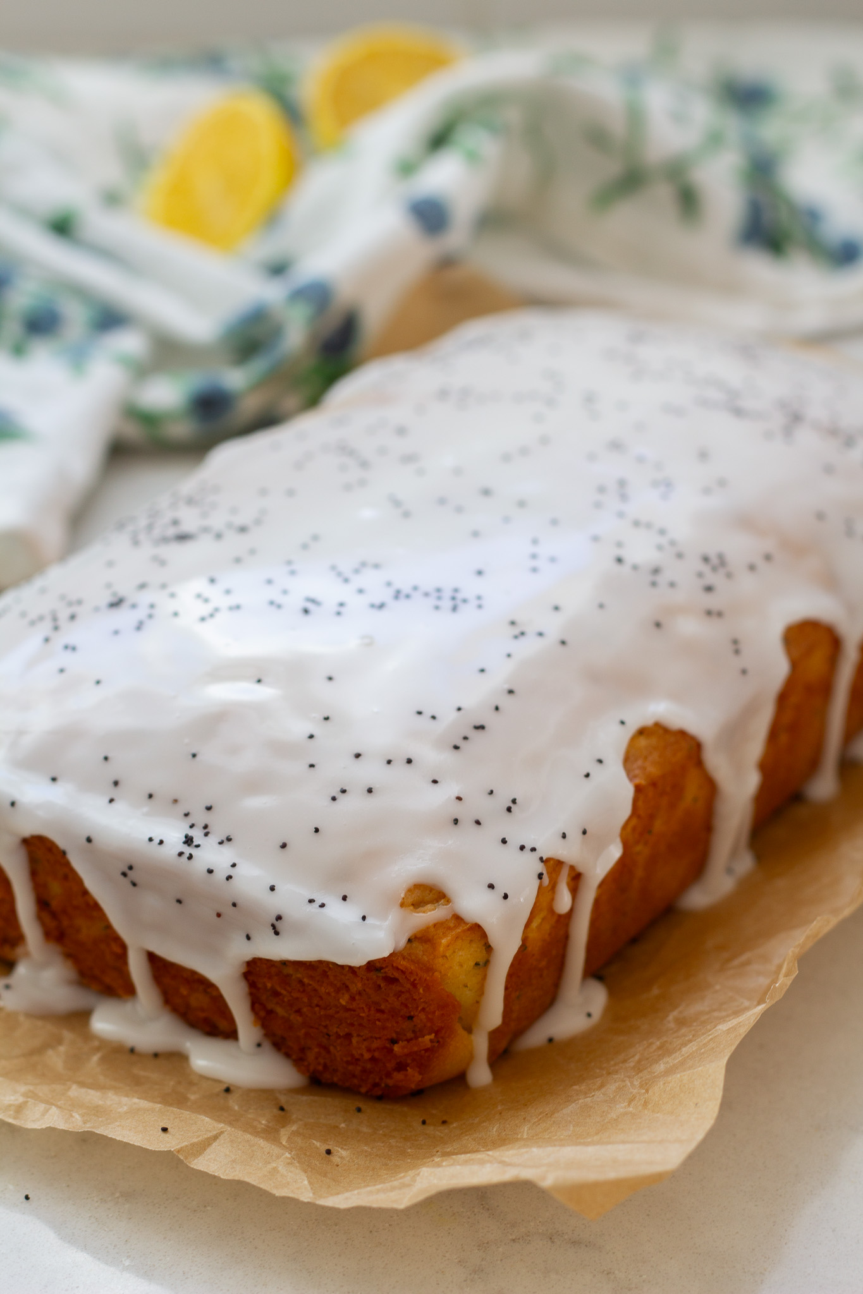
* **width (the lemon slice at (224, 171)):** 2.2 in
